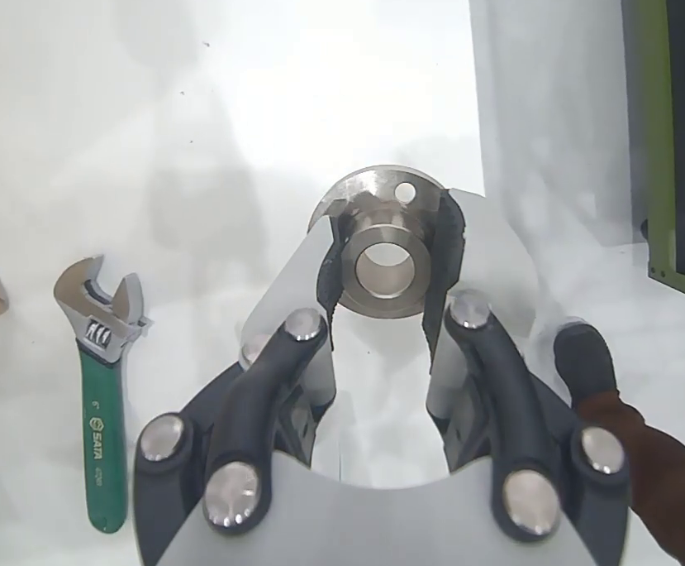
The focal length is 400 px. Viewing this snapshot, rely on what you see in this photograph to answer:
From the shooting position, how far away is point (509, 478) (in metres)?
0.060

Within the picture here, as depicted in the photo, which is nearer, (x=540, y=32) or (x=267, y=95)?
(x=267, y=95)

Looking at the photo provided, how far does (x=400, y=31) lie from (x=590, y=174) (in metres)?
0.700

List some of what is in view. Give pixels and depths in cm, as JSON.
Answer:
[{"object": "green-handled adjustable wrench", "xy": [98, 383], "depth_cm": 21.0}, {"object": "metal flanged bushing", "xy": [378, 268], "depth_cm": 12.6}]

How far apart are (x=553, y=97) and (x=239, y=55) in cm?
70.1

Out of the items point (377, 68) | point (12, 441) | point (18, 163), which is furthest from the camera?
point (12, 441)

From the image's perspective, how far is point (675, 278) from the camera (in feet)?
1.798

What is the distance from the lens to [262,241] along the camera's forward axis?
18.1 centimetres

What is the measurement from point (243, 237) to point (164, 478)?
0.402 feet

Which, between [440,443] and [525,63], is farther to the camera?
[525,63]

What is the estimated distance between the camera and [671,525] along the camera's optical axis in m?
0.474

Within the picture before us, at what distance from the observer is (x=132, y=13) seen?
161mm

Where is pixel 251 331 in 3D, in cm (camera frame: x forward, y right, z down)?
(9.5, -2.1, 1.1)

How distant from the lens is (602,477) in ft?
0.210

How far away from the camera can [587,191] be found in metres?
0.683

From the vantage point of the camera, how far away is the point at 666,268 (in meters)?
0.569

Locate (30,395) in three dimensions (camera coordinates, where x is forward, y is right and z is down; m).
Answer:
(0.229, -0.164, 0.058)
